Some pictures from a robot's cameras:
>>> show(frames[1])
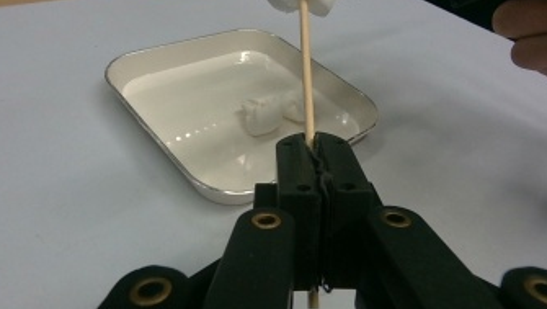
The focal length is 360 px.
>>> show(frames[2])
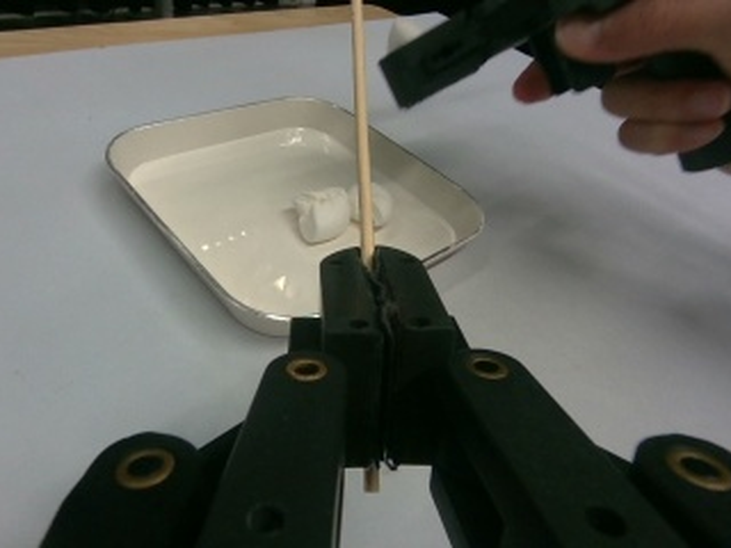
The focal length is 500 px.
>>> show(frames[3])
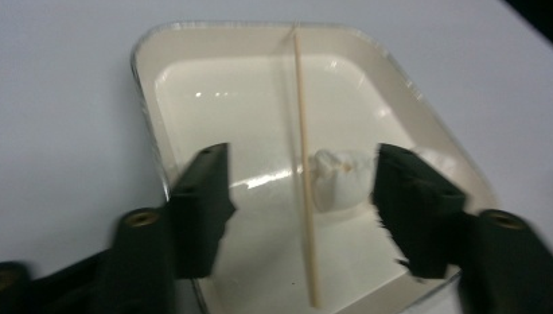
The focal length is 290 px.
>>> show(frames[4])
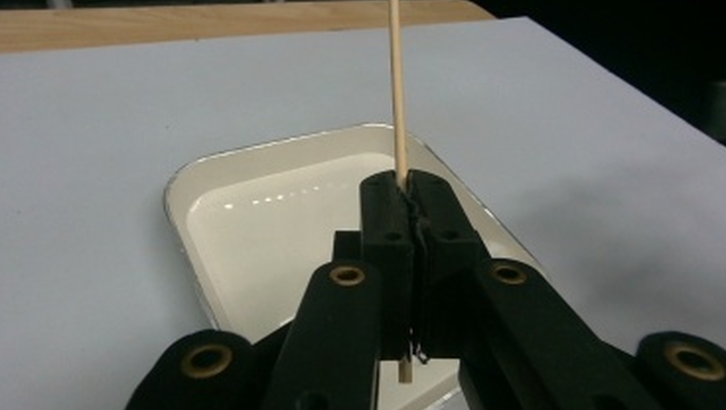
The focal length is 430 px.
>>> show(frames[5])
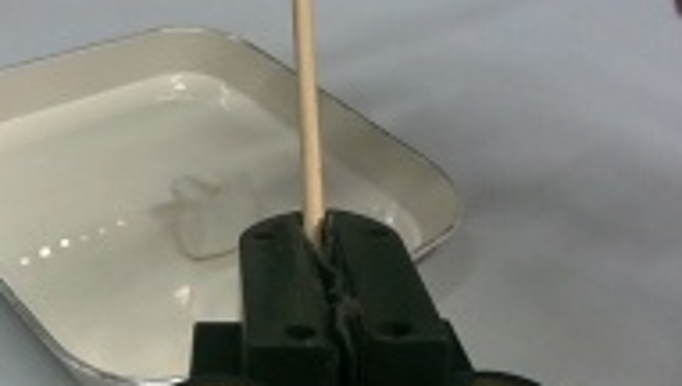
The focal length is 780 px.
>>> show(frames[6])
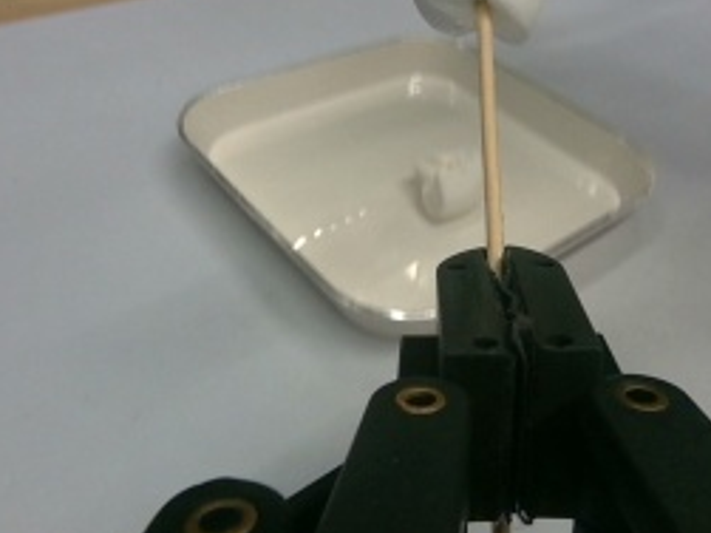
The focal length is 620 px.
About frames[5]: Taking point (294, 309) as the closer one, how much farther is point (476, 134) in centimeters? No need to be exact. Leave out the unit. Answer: 26
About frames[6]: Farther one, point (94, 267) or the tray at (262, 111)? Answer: tray at (262, 111)
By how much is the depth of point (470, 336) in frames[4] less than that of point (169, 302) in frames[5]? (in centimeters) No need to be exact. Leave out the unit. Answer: 15
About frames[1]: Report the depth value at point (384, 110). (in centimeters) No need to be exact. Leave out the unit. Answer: 29
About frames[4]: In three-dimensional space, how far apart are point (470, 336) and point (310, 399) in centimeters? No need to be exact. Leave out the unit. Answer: 3
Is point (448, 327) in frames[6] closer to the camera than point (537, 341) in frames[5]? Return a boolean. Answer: true
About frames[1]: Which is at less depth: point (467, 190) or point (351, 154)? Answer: point (351, 154)
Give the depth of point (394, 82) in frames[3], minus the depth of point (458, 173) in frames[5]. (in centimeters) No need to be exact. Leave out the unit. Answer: -13
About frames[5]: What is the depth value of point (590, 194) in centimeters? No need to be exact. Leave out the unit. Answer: 32
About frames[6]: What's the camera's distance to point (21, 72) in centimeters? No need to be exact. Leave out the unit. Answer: 31
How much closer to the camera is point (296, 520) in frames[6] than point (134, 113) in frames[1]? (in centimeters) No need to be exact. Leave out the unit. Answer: 15
